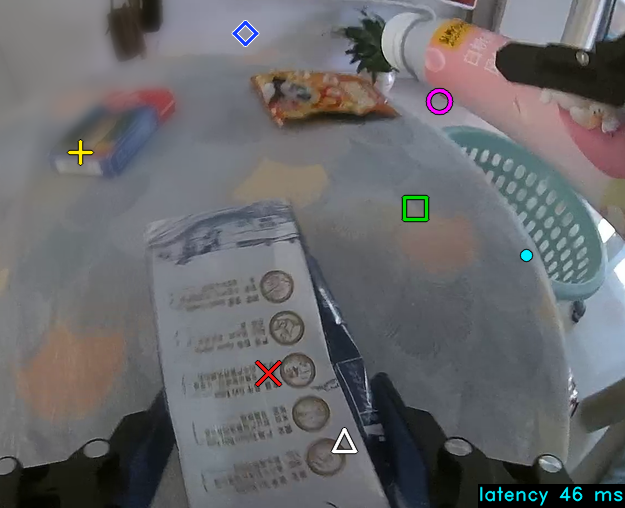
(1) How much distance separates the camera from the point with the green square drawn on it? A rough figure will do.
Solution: 18 centimetres
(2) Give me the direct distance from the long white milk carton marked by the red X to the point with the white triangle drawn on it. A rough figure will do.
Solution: 3 centimetres
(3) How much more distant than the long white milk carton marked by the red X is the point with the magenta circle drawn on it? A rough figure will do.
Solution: 183 centimetres
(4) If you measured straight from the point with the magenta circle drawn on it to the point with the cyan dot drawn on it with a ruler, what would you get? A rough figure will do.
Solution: 213 centimetres
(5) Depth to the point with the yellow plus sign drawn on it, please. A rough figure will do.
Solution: 16 centimetres
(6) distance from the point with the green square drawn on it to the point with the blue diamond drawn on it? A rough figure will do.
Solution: 177 centimetres
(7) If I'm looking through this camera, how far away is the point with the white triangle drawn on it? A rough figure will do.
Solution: 8 centimetres
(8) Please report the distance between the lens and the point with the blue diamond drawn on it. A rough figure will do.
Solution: 147 centimetres
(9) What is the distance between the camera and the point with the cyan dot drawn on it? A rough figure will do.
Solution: 17 centimetres
